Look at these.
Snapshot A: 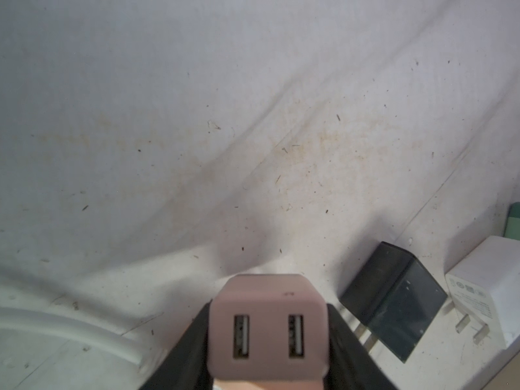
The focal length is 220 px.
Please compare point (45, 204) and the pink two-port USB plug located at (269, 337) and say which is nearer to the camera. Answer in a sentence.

Looking at point (45, 204) and the pink two-port USB plug located at (269, 337), the camera sits closer to the pink two-port USB plug located at (269, 337).

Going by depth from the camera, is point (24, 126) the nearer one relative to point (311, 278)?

yes

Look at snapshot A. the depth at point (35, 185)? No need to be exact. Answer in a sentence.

The picture puts point (35, 185) at a depth of 4 in.

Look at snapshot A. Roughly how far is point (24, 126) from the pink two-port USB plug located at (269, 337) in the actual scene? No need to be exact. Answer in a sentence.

Measured point to point, point (24, 126) and the pink two-port USB plug located at (269, 337) are 5 in apart.

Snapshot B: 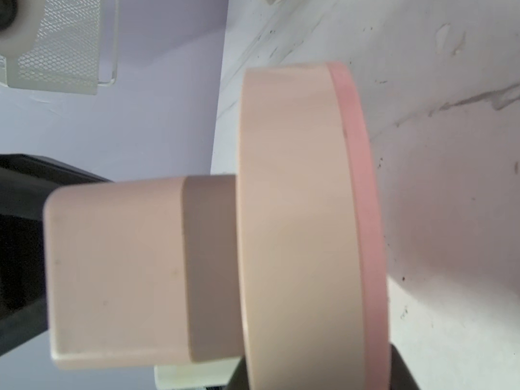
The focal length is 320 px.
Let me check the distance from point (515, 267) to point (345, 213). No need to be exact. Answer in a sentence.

As the crow flies, point (515, 267) to point (345, 213) is 3 in.

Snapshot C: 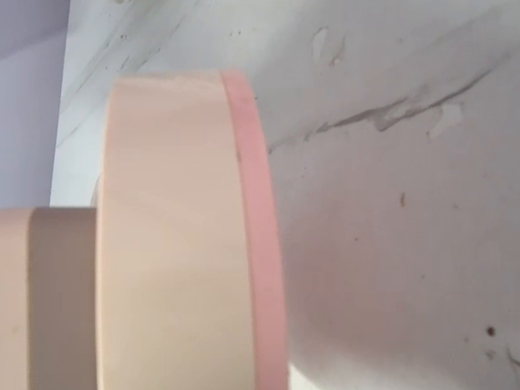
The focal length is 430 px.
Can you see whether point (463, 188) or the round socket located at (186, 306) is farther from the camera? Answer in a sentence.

Of point (463, 188) and the round socket located at (186, 306), the one sitting further away is point (463, 188).

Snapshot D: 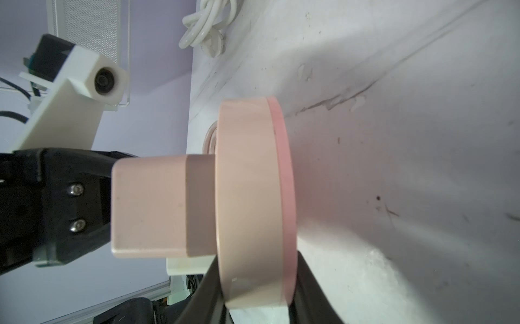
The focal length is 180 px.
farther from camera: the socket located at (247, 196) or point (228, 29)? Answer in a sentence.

Checking the socket located at (247, 196) against point (228, 29), the farther from the camera turns out to be point (228, 29).

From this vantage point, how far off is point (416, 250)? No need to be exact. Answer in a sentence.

Looking through the camera, point (416, 250) is about 3 in away.

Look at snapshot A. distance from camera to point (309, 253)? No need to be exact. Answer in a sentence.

Looking through the camera, point (309, 253) is about 5 in away.

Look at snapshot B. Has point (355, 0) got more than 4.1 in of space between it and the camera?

yes

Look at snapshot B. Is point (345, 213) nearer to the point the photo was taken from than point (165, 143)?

yes

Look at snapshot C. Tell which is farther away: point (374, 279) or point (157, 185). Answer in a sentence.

Of point (374, 279) and point (157, 185), the one farther from the camera is point (374, 279).

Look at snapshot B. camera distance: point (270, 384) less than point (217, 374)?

yes

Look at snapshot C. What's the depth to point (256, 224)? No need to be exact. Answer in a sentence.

The distance between the camera and point (256, 224) comes out to 3 in.

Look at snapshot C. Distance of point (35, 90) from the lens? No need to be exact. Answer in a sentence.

Point (35, 90) lies at roughly 18 in from the camera.

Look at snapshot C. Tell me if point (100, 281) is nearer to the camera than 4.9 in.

yes

